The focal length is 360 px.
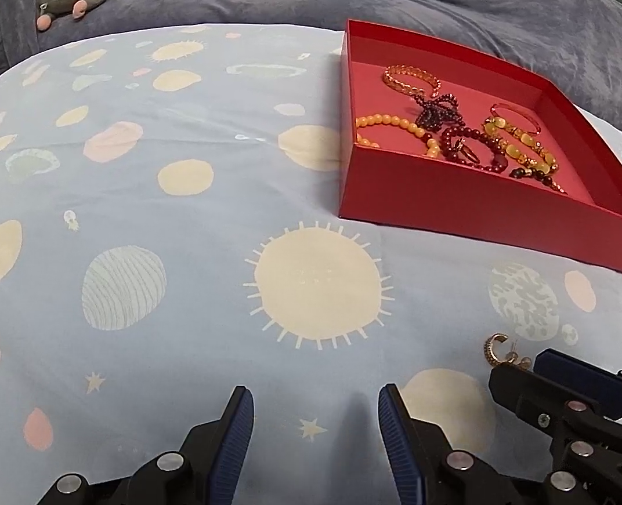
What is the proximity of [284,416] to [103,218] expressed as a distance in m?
0.148

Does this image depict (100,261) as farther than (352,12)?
No

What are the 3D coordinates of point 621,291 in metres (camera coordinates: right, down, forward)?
(0.231, 0.019, 0.191)

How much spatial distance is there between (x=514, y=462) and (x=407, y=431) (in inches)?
3.32

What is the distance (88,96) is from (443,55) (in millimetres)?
355

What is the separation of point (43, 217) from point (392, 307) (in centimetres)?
21.2

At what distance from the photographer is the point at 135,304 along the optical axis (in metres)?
0.150

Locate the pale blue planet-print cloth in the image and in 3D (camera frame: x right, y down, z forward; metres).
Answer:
(127,202), at (-0.106, -0.032, 0.189)

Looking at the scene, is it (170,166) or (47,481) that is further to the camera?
(170,166)

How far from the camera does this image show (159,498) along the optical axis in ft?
0.187

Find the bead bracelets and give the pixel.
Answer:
(459,126)

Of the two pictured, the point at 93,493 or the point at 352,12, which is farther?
the point at 352,12

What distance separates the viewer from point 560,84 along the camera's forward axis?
0.745 meters

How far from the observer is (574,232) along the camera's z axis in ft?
0.585

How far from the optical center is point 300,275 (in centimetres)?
16.9

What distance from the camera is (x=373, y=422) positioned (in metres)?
0.129

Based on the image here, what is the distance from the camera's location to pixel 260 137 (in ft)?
0.771

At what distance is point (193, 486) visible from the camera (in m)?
0.065

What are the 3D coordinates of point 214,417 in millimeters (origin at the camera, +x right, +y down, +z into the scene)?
(-38, 63, 124)
